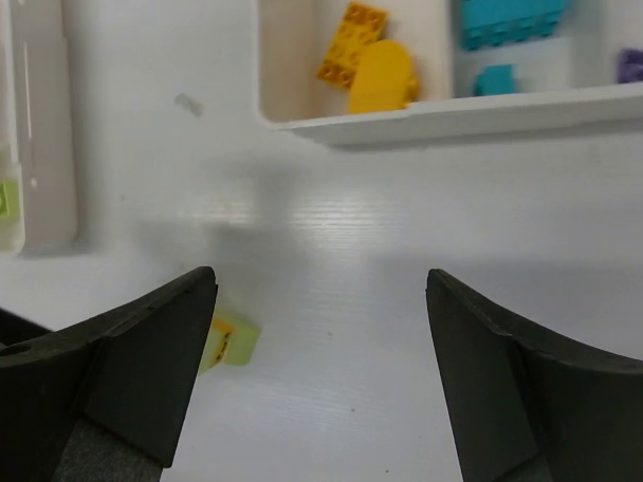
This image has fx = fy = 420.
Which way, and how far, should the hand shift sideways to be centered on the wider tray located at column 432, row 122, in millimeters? Around 63 mm right.
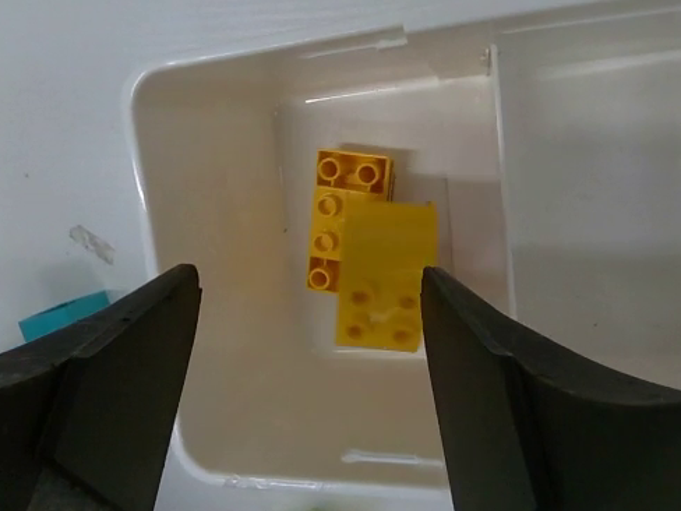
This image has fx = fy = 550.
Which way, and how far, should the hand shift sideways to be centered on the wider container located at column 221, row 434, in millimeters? Around 32 mm left.
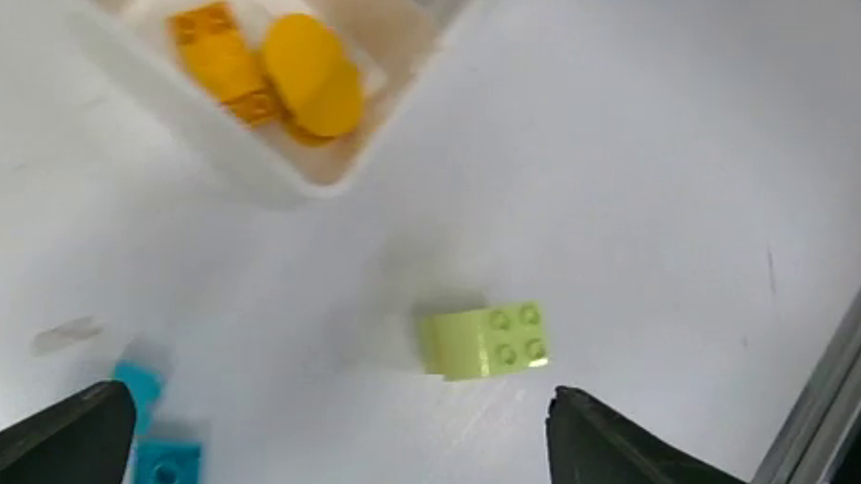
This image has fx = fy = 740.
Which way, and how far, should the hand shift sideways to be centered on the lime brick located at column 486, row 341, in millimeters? Around 65 mm right.
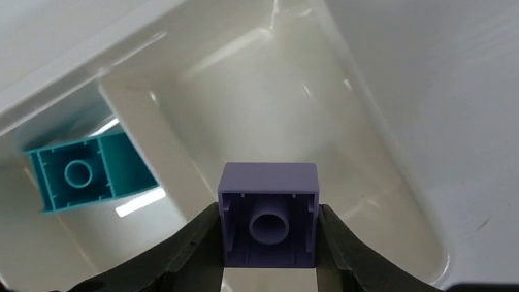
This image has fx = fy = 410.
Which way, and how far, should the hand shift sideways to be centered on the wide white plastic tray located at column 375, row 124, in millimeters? Around 38 mm right.
